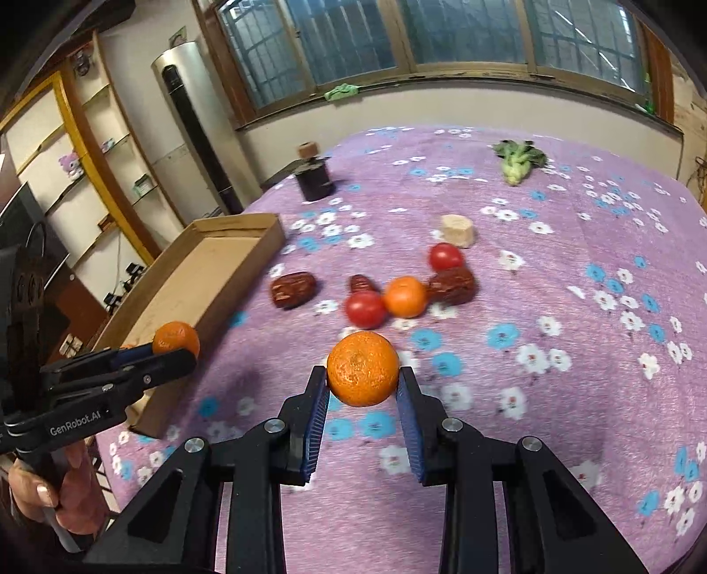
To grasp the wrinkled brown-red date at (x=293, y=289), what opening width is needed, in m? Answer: My estimate is 0.031 m.
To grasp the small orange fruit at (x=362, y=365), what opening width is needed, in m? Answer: My estimate is 0.030 m.
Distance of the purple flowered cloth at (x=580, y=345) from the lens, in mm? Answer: Around 151 mm.
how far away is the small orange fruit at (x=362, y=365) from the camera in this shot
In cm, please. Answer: Roughly 10.9 cm from the viewpoint.
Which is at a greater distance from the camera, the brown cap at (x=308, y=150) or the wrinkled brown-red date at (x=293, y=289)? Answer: The brown cap sits farther back.
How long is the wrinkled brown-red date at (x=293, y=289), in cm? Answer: 4.4 cm end to end.
